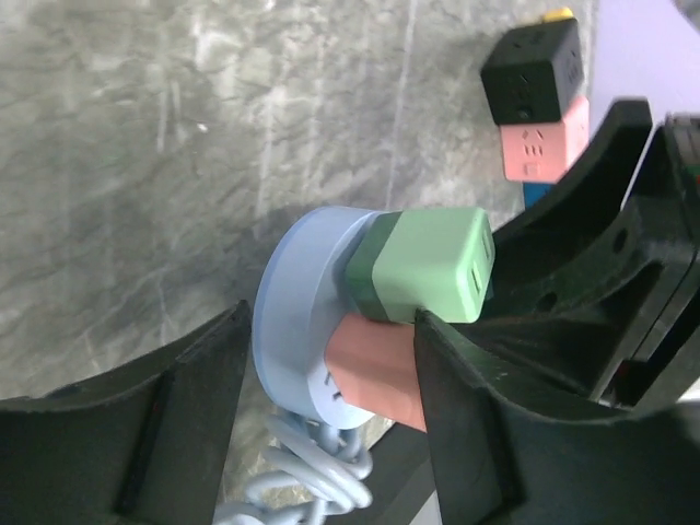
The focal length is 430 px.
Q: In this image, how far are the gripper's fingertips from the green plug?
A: 38 mm.
